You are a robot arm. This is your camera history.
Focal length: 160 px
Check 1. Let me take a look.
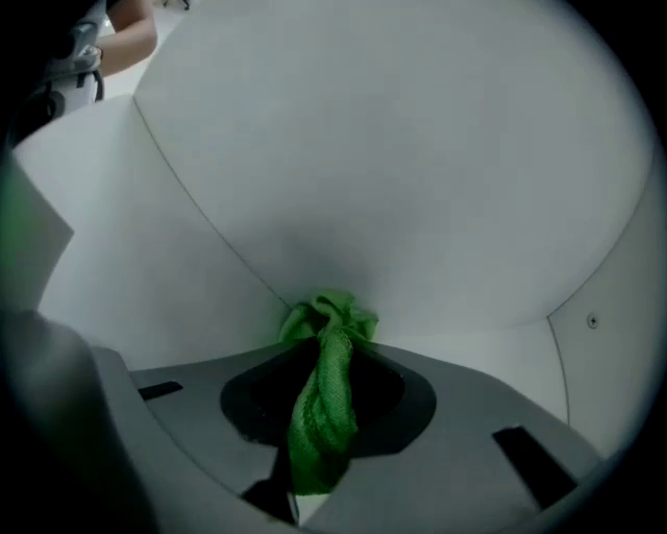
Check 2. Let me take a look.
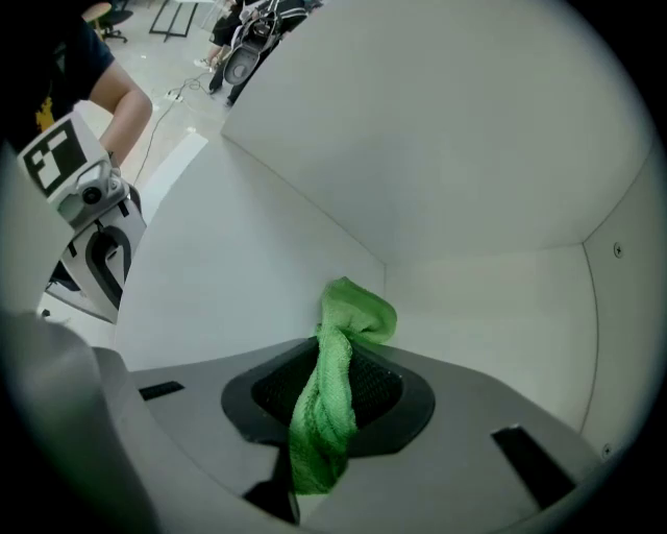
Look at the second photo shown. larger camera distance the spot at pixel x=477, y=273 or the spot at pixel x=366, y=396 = The spot at pixel x=477, y=273.
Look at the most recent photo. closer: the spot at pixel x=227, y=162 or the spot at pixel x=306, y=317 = The spot at pixel x=227, y=162.
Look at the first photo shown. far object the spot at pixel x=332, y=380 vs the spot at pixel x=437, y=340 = The spot at pixel x=437, y=340.
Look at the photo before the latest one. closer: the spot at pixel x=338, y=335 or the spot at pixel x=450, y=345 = The spot at pixel x=338, y=335.
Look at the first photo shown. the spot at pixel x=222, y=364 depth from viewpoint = 0.055 meters.
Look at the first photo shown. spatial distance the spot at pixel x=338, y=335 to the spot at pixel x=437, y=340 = 0.105 meters.
